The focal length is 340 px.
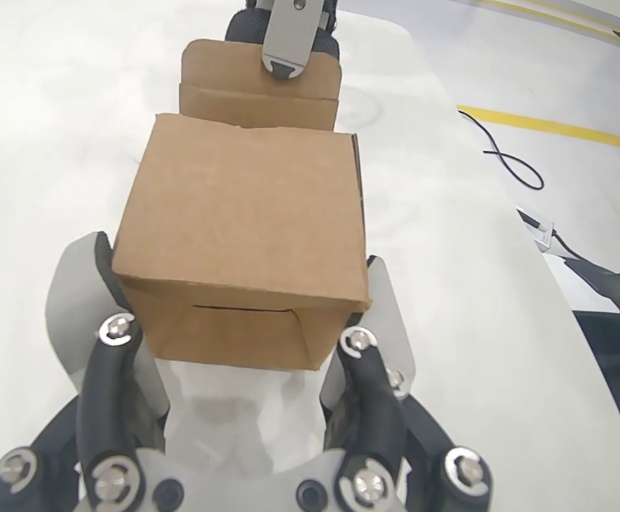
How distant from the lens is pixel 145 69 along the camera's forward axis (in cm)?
27.6

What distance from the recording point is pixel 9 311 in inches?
5.50

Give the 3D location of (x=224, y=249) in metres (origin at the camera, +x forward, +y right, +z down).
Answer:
(0.102, -0.026, -0.002)

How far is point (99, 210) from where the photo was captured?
186 mm

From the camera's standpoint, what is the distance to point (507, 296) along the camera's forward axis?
24.8 cm

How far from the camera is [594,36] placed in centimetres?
286.3

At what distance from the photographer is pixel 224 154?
125 millimetres

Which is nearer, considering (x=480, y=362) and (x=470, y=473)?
(x=470, y=473)

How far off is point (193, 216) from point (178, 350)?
6.8 cm

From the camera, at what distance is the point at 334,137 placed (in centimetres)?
14.6

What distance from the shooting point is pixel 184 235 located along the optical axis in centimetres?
10.1

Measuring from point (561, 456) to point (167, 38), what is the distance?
44.2 cm

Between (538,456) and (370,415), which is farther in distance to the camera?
(538,456)

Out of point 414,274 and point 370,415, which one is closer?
point 370,415

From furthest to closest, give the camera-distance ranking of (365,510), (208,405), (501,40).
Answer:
(501,40), (208,405), (365,510)

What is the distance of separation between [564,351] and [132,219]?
0.266m

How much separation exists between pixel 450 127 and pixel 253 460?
1.135ft

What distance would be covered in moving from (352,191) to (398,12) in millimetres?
2589

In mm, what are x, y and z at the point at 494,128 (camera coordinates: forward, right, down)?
(1620, 810, -565)

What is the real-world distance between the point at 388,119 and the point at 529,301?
0.195 metres

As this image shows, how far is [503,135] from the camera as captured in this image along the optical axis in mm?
1604

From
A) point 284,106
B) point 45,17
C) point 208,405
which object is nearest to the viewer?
point 208,405

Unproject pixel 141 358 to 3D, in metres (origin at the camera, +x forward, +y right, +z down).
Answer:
(0.080, -0.043, 0.027)
